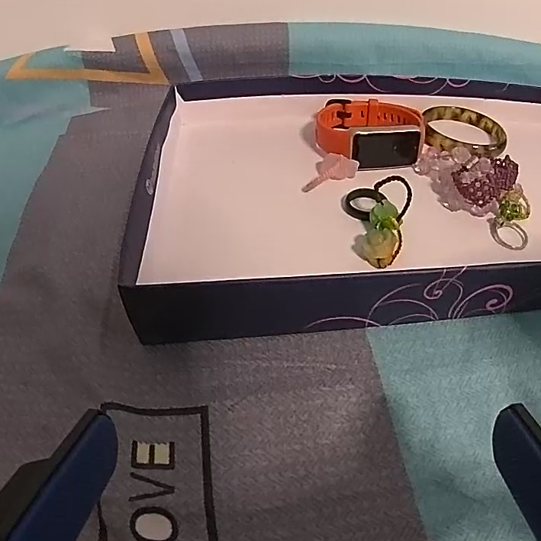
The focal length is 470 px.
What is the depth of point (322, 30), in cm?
34.2
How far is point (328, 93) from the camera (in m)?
0.297
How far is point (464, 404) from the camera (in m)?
0.160
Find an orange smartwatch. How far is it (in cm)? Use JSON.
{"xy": [373, 133], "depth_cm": 24.3}
